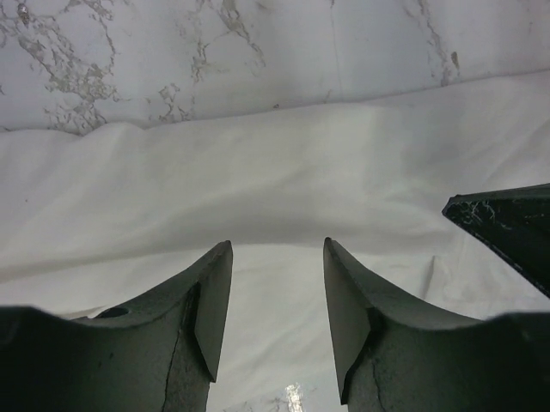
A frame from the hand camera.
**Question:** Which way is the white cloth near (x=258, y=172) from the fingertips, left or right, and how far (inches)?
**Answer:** left 0.5 in

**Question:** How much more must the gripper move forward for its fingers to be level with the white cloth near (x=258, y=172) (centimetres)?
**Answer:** 8.7 cm

